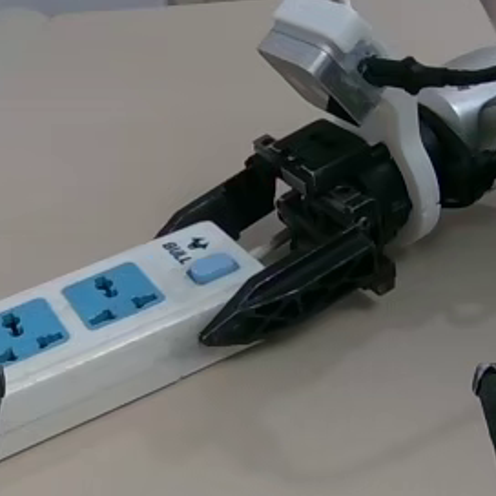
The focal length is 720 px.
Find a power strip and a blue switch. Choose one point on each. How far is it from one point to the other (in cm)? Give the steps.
Power strip: pixel (101, 336), depth ≈ 29.1 cm
Blue switch: pixel (214, 267), depth ≈ 31.2 cm
Offset in the image plane ≈ 5.6 cm
Depth offset = 31.2 - 29.1 = 2.1 cm
Straight-line distance = sqrt(offset in the image plane^2 + depth offset^2) = sqrt(5.6^2 + 2.1^2) = 6.0 cm
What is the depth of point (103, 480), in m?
0.280
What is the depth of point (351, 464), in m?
0.270
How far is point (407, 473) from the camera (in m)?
0.263
